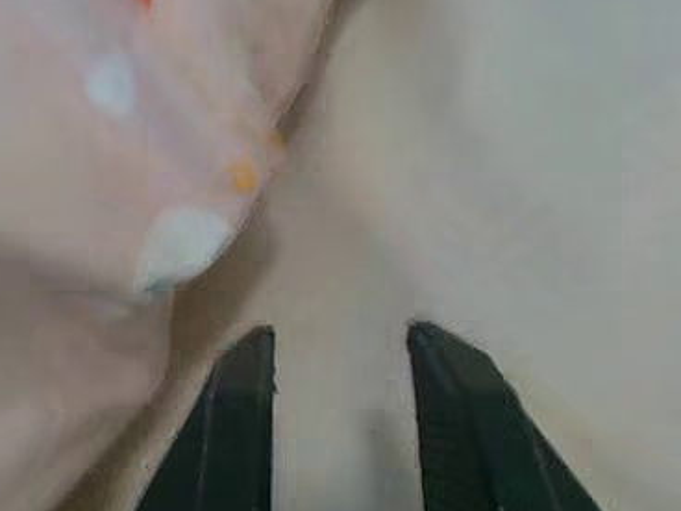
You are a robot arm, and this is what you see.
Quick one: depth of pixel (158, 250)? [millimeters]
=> 142 mm.
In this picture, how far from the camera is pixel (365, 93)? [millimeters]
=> 275 mm.
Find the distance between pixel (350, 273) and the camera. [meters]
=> 0.223 m.
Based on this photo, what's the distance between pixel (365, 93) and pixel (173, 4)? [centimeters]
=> 11.7 cm.
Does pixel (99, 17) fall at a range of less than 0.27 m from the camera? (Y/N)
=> Y.
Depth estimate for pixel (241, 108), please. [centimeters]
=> 17.2 cm.
